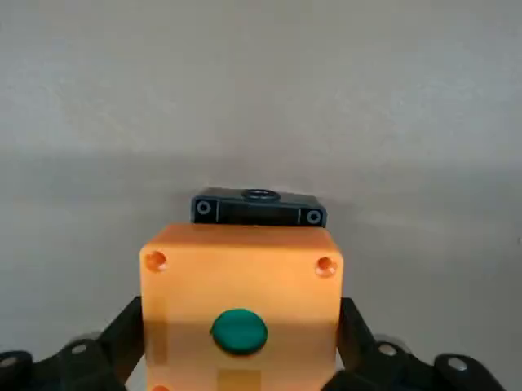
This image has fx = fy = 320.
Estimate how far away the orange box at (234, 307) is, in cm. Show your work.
True size ≈ 7.5 cm
Endpoints: (143, 307), (338, 307)
Apparent size = 338 − 143 = 195 px
Distance from the camera = focal length × true size ÷ apparent size = 320 × 7.5 ÷ 195 = 12.3 cm
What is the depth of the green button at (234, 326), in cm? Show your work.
True size ≈ 2.0 cm
Endpoints: (221, 313), (257, 350)
Apparent size = √((257 − 221)² + (350 − 313)²) = 52 px
Distance from the camera = focal length × true size ÷ apparent size = 320 × 2.0 ÷ 52 = 12.3 cm
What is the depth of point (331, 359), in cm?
12.3
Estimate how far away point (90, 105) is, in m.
0.184
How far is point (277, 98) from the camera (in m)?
0.181
